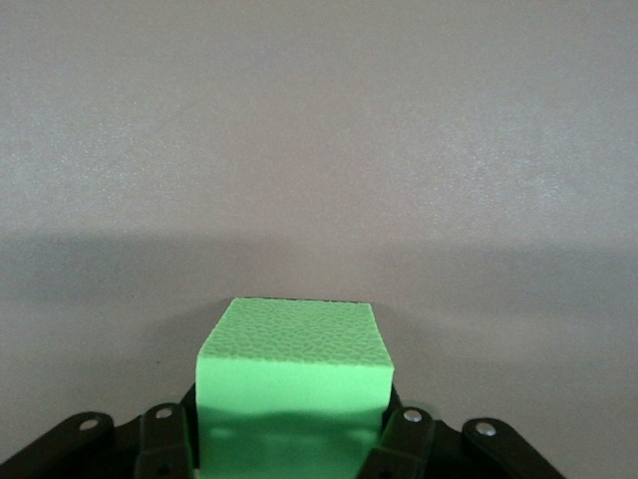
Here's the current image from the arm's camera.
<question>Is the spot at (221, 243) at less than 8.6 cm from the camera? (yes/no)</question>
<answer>No</answer>
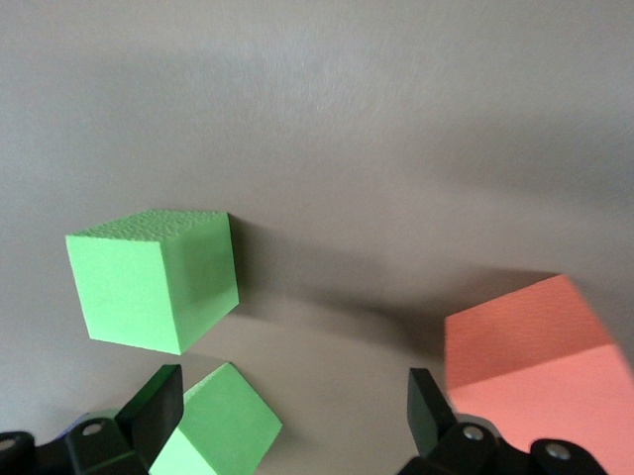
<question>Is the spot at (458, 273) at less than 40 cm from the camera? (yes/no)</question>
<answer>Yes</answer>
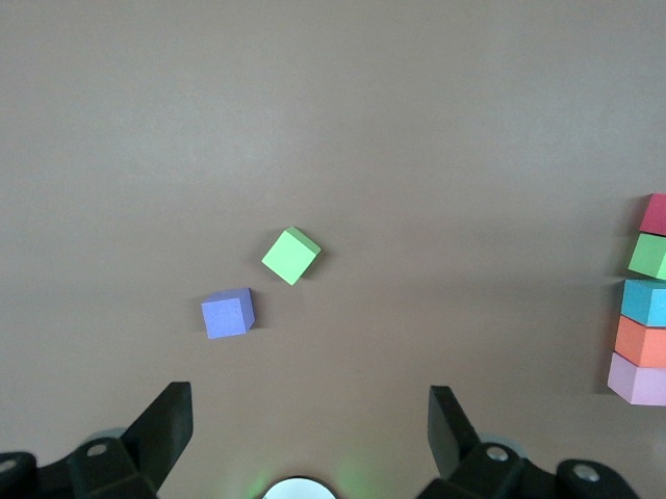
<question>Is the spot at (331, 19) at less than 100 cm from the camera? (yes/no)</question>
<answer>Yes</answer>
